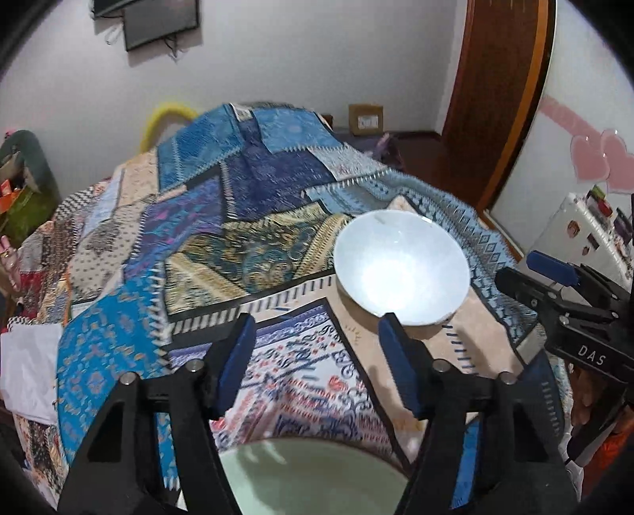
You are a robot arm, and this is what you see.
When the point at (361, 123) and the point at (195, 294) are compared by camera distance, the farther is the point at (361, 123).
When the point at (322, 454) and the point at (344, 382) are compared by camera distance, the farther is the point at (344, 382).
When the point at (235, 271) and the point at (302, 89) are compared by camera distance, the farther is the point at (302, 89).
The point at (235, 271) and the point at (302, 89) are 143.0 centimeters apart.
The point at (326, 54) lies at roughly 108.8 centimeters from the camera.
